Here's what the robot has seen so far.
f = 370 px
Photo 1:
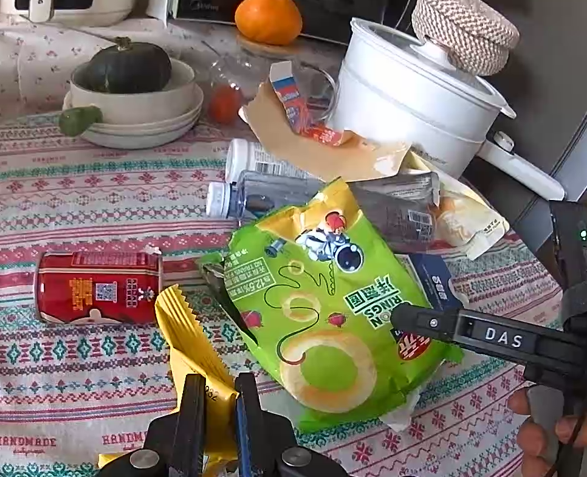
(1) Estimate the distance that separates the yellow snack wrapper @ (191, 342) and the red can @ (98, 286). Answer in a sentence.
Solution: A string stretched from the yellow snack wrapper @ (191, 342) to the red can @ (98, 286) would measure 118 millimetres.
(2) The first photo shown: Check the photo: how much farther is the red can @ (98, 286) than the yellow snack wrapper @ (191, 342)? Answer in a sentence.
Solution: Measured from the camera, the red can @ (98, 286) sits behind the yellow snack wrapper @ (191, 342) by 82 millimetres.
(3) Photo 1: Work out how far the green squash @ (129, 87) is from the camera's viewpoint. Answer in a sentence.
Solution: The camera sees the green squash @ (129, 87) at a depth of 358 millimetres.
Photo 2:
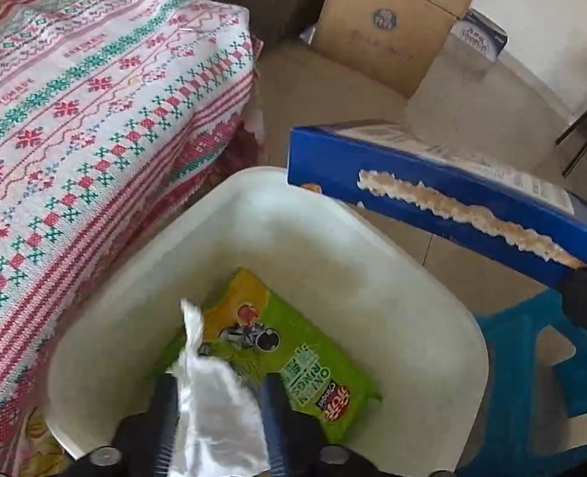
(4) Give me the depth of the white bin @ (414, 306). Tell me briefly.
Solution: The white bin @ (414, 306) is at a depth of 262 millimetres.
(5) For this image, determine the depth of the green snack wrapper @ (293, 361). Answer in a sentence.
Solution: In this image, the depth of the green snack wrapper @ (293, 361) is roughly 331 millimetres.
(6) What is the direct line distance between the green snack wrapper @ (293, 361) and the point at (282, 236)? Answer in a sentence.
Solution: The 3D distance between the green snack wrapper @ (293, 361) and the point at (282, 236) comes to 120 millimetres.
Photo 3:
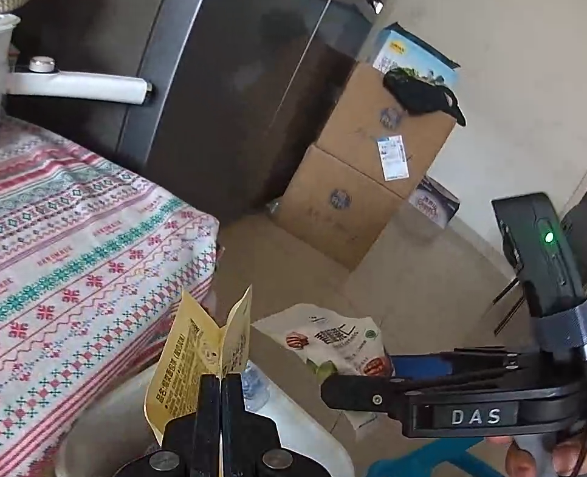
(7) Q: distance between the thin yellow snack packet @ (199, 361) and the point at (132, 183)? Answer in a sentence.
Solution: The estimated distance from the point at (132, 183) to the thin yellow snack packet @ (199, 361) is 360 millimetres.
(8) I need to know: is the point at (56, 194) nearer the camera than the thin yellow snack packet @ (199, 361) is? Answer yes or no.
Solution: No
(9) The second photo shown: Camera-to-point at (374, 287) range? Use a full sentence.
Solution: The camera's distance to the point at (374, 287) comes out to 277 millimetres.
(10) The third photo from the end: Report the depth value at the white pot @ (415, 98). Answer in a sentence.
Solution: The z-distance from the camera to the white pot @ (415, 98) is 393 millimetres.
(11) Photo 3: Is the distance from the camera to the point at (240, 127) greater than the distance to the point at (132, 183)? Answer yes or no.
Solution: Yes
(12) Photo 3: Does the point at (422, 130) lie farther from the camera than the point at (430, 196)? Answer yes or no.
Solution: No
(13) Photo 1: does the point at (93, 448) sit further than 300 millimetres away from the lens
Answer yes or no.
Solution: No
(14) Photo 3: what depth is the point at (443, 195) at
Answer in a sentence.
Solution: Measured from the camera, the point at (443, 195) is 2370 millimetres away.
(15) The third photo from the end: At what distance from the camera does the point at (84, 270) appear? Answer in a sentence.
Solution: Relative to the camera, the point at (84, 270) sits at a depth of 206 millimetres.
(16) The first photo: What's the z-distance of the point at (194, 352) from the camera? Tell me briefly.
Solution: The point at (194, 352) sits 121 millimetres from the camera.
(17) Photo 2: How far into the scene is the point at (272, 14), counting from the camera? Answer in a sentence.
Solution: Measured from the camera, the point at (272, 14) is 767 millimetres away.
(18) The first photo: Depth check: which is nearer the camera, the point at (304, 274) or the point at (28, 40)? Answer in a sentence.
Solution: From the camera's viewpoint, the closer of the point at (304, 274) and the point at (28, 40) is the point at (304, 274).
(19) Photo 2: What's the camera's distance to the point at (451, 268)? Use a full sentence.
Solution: The camera's distance to the point at (451, 268) comes out to 644 millimetres.
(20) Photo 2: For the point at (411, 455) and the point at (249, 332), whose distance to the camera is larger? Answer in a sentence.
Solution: Of the point at (411, 455) and the point at (249, 332), the more distant from the viewpoint is the point at (249, 332).
